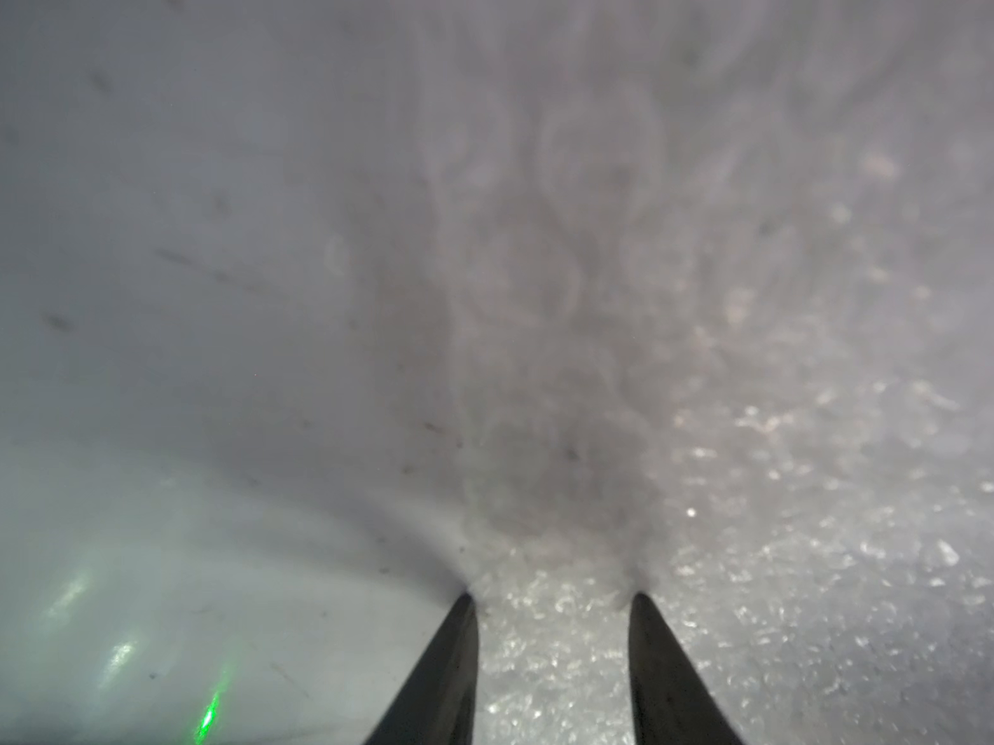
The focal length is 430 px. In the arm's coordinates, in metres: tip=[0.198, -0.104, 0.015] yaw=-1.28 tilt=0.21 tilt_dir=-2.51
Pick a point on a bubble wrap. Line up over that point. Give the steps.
Bubble wrap: at (818, 528)
Where the gripper would land: (561, 600)
Offset right in the image ≈ 0.052 m
Offset up in the image ≈ 0.024 m
Image right, in the arm's axes = (cos(yaw), sin(yaw)) = (cos(-1.28), sin(-1.28)) = (0.287, -0.958)
Image up, in the arm's axes = (-sin(yaw), cos(yaw)) = (0.958, 0.287)
Move = offset right * image right + offset up * image up = 0.052 * (0.287, -0.958) + 0.024 * (0.958, 0.287) = (0.038, -0.043) m
Goal = tip + move = (0.198, -0.104) + (0.038, -0.043) = (0.236, -0.147) m
Length of the move = sqrt(0.038^2 + (-0.043)^2) = 0.057 m
Lined up to begin with (within 0.02 m)? 0.057 >= 0.02, so no
